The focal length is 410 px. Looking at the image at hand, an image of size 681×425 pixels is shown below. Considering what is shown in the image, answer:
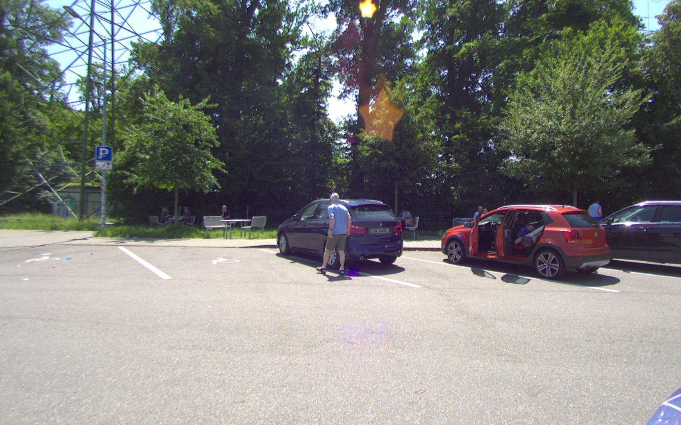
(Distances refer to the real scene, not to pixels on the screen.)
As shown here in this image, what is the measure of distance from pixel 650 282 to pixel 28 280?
11.7 m

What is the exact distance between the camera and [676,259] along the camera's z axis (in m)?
8.78

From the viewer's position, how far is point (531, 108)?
17951mm

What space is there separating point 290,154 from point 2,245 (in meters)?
16.8

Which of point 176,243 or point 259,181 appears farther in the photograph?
point 259,181

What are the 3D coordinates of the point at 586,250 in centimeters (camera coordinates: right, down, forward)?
(478, 71, 780)

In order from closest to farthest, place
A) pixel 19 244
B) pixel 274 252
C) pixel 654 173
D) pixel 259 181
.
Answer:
pixel 274 252
pixel 19 244
pixel 654 173
pixel 259 181

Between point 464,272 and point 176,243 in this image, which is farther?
point 176,243

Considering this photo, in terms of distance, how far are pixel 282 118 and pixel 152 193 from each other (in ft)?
36.6

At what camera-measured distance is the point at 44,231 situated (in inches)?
739

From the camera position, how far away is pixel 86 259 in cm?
1049

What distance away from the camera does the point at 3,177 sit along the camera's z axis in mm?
28252

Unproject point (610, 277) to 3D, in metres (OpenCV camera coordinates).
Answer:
(5.44, 1.27, 8.12)

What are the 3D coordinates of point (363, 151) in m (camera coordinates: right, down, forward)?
(1.03, -2.61, 18.04)

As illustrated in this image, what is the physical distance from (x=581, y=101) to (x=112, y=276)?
19690 mm

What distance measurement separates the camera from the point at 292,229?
11.0m

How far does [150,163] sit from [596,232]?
16.4 m

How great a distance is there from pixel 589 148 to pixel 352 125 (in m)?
16.0

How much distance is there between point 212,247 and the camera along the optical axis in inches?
521

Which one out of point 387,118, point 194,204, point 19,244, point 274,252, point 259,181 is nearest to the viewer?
point 274,252

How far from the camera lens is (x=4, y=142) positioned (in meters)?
27.2

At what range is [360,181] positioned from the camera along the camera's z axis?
29.6 m
